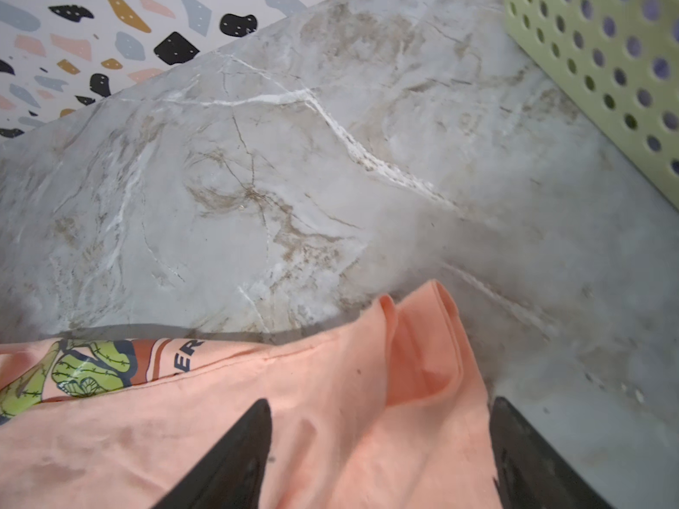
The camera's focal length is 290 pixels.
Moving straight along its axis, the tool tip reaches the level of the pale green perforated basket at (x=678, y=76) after 0.062 meters.
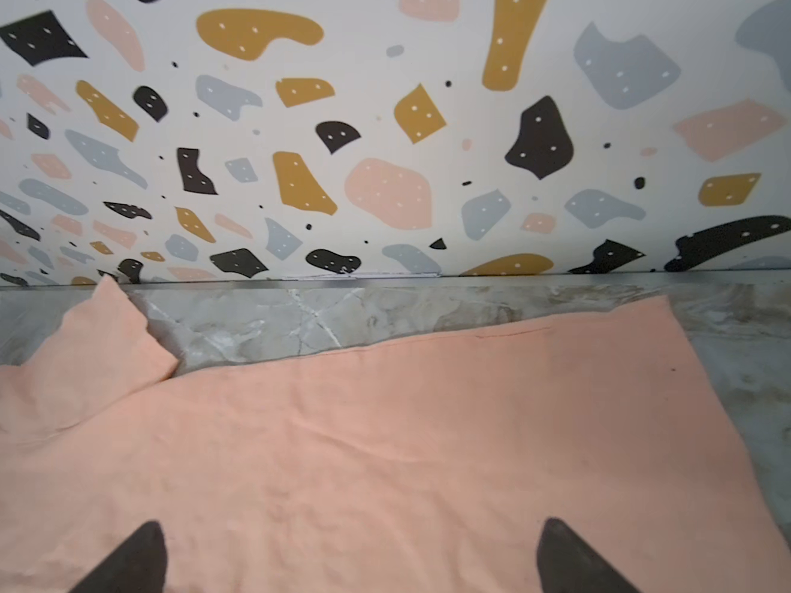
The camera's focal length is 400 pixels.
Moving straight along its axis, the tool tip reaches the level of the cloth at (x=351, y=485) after 0.104 meters.
